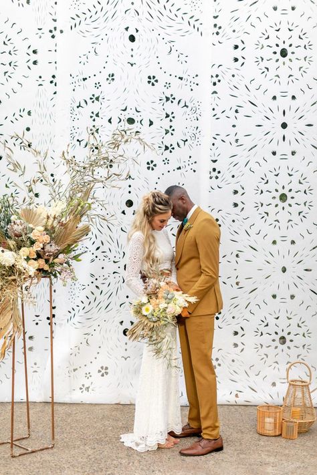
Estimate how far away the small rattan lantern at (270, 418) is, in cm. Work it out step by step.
Edges: (269, 404), (269, 436)
Physical size ≈ 22.2 cm
Apparent size = 436 − 404 = 32 px
Focal length ≈ 600 px
Depth = focal length × physical size / apparent size = 600 × 22.2 / 32 = 416.2 cm
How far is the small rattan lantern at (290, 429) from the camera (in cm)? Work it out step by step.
Edges: (289, 420), (289, 439)
Physical size ≈ 13.0 cm
Apparent size = 439 − 420 = 19 px
Depth = focal length × physical size / apparent size = 600 × 13.0 / 19 = 410.5 cm
